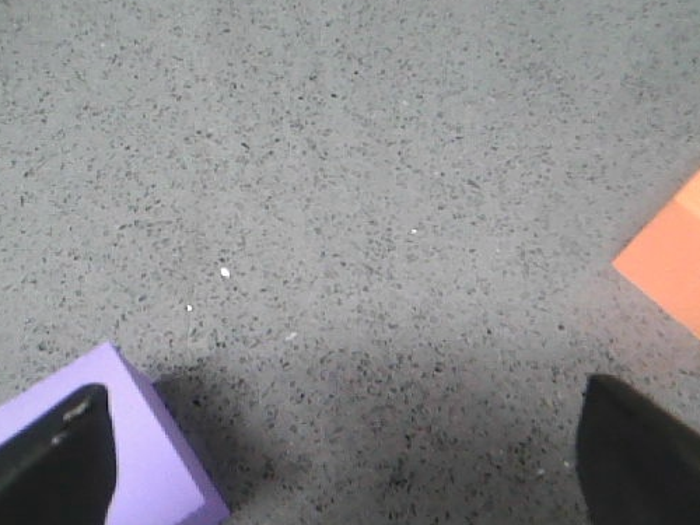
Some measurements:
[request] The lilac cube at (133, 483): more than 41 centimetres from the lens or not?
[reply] nope
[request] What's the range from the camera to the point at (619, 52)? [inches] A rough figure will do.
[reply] Roughly 14 inches.
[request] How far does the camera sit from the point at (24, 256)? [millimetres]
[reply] Somewhere near 291 millimetres.
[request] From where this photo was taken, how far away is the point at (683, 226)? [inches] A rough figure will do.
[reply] Roughly 10 inches from the viewpoint.
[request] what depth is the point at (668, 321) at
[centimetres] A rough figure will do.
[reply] Close to 29 centimetres.
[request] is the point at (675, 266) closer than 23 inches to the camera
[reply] yep
